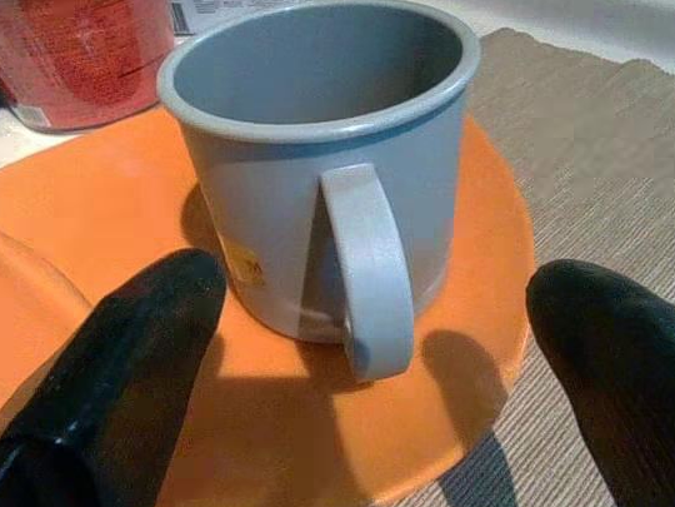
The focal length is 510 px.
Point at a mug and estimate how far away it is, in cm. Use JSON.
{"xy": [323, 163], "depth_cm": 10.7}
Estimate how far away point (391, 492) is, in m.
0.115
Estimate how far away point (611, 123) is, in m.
0.247
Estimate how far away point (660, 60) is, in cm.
28.8
